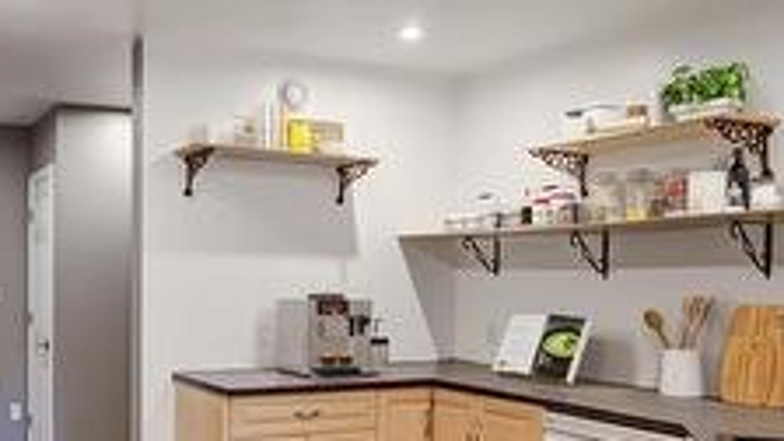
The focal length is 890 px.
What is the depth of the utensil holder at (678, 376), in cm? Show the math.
Edge pixels: (681, 347), (681, 397)
True size ≈ 19.3 cm
Size in pixels = 397 − 347 = 50 px
Depth = focal length × true size ÷ size in pixels = 890 × 19.3 ÷ 50 = 343.5 cm
